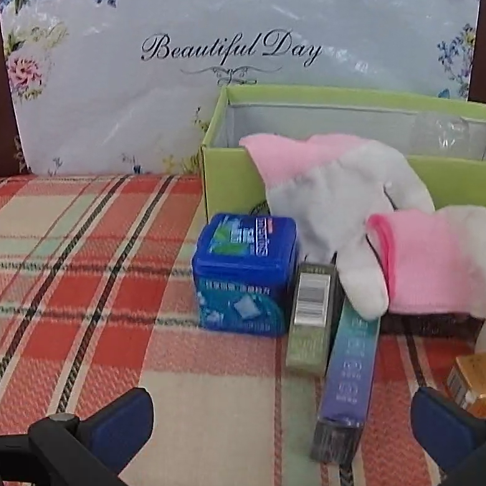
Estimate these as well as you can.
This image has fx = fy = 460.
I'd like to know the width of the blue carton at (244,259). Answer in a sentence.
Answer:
The blue carton at (244,259) is approximately 5.5 cm in width.
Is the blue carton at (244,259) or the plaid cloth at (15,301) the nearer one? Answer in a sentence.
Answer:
Comparing the blue carton at (244,259) with the plaid cloth at (15,301), the nearer to the camera is the blue carton.
